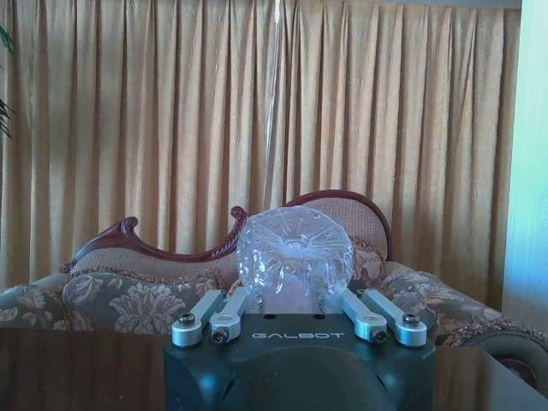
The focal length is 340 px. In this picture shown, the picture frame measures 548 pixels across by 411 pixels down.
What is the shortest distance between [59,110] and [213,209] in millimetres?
1227

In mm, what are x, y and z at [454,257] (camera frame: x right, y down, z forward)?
(1294, 351, 2346)

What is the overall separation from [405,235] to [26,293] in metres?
2.173

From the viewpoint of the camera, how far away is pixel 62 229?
2286 millimetres

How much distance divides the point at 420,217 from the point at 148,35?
2.231 m

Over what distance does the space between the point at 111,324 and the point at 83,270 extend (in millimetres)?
298

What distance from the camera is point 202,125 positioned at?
7.396ft

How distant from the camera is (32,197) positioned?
7.325 feet

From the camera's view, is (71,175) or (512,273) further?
(71,175)

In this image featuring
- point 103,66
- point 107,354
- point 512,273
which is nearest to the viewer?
point 107,354

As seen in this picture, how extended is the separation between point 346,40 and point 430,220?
1372 millimetres

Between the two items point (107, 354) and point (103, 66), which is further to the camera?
point (103, 66)

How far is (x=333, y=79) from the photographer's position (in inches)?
90.20

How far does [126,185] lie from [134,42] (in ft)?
3.143

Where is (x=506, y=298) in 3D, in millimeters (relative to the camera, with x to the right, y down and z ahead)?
(1340, 517, 1885)

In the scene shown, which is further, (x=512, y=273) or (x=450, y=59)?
(x=450, y=59)

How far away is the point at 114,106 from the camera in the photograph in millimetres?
2243

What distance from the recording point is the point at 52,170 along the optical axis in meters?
2.251

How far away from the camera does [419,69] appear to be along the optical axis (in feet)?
7.522

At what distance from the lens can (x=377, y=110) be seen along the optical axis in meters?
2.308

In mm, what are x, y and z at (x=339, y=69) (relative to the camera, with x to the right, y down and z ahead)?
(473, -945, 2288)

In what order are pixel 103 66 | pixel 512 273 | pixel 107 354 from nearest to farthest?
pixel 107 354
pixel 512 273
pixel 103 66

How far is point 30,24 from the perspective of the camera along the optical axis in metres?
2.198
